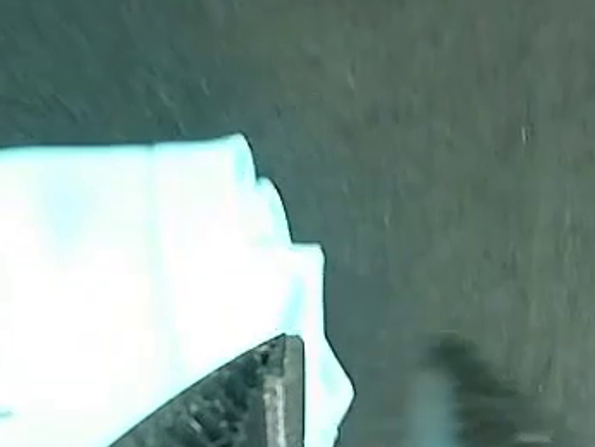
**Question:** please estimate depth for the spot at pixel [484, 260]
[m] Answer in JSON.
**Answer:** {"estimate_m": 0.183}

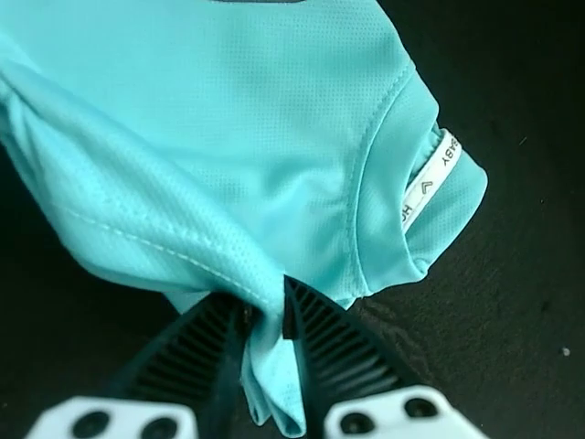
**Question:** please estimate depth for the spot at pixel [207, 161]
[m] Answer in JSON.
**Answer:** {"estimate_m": 0.144}

